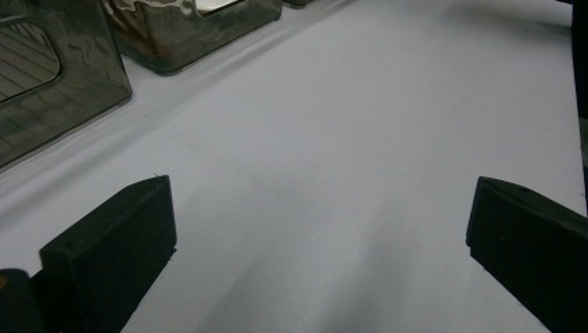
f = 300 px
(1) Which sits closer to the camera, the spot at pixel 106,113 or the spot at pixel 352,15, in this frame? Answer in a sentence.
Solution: Between the spot at pixel 106,113 and the spot at pixel 352,15, the one closer to the camera is the spot at pixel 106,113.
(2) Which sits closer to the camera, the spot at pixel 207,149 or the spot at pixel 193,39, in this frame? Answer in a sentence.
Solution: Between the spot at pixel 207,149 and the spot at pixel 193,39, the one closer to the camera is the spot at pixel 207,149.
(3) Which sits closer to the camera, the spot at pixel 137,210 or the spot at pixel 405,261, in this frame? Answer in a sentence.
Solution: Between the spot at pixel 137,210 and the spot at pixel 405,261, the one closer to the camera is the spot at pixel 137,210.
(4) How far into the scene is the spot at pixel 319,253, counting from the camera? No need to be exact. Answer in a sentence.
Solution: The distance between the camera and the spot at pixel 319,253 comes out to 14 cm.
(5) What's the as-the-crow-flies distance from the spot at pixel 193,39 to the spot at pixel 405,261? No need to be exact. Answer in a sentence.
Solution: From the spot at pixel 193,39 to the spot at pixel 405,261 it is 20 cm.
